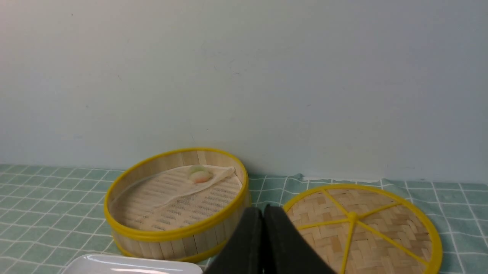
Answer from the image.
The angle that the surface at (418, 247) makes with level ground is 11°.
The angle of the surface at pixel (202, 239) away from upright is 2°.
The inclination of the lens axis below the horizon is 28°.
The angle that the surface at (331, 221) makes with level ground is 10°.
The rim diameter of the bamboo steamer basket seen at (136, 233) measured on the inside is 24.9 cm.
